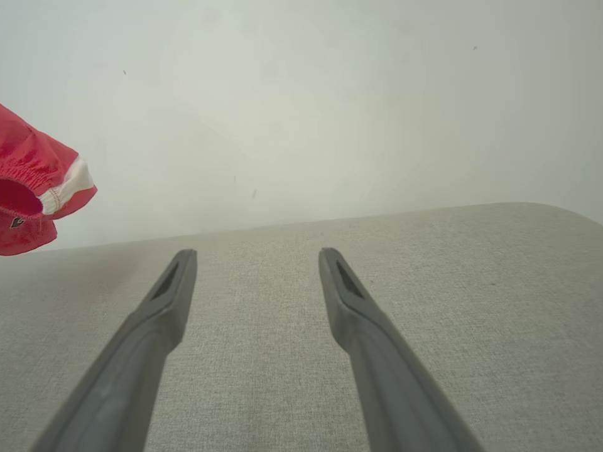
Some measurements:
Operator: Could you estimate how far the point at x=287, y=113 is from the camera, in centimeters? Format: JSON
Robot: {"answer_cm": 50.4}
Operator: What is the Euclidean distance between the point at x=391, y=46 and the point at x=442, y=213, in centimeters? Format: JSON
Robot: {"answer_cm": 26.2}
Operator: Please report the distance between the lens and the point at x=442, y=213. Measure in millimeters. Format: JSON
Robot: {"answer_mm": 420}
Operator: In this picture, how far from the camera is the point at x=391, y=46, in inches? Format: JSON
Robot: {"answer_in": 18.5}
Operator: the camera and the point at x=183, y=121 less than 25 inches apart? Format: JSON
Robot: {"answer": true}
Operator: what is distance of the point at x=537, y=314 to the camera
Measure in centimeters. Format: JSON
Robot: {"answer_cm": 24.7}
